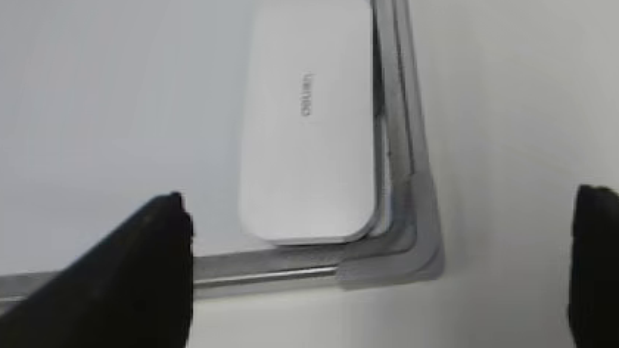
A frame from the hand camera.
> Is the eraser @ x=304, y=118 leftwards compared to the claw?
yes
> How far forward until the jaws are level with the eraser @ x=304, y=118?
Approx. 8.0 inches.
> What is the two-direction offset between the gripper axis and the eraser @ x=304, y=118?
Left by 1.2 inches / down by 3.2 inches.
